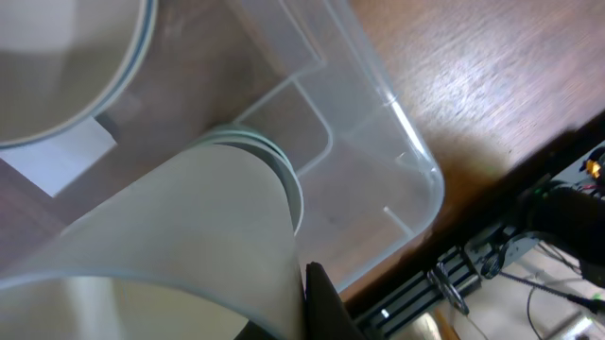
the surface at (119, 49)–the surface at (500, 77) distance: 12.9 inches.
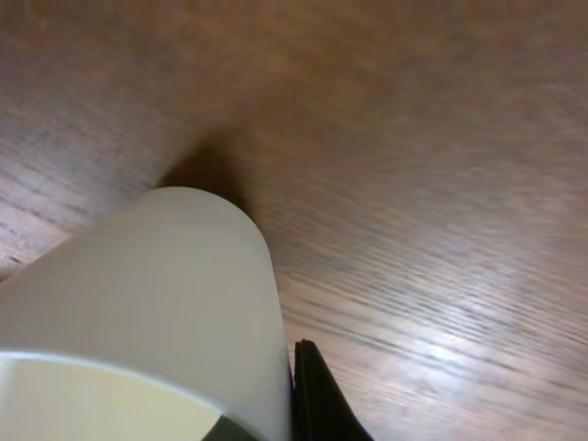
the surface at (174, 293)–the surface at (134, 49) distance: 3.2 inches.
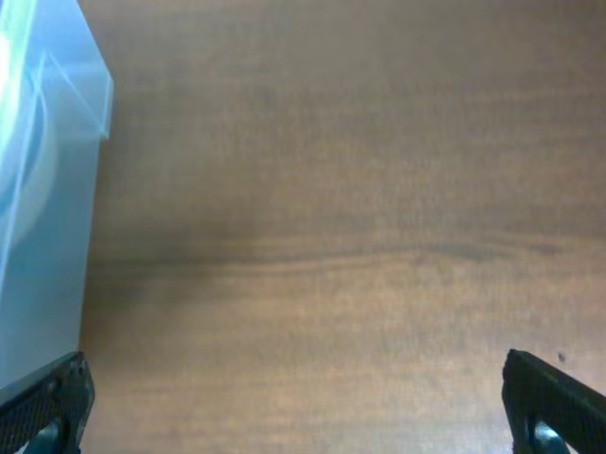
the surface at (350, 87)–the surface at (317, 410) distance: 10.0 inches.
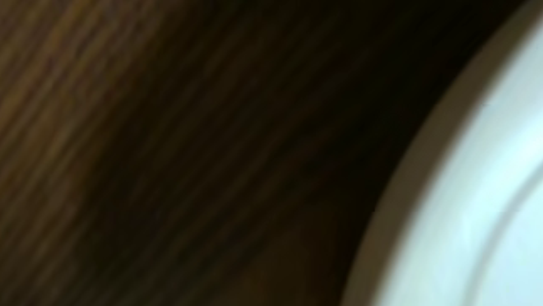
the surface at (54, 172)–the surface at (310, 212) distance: 2.0 inches.
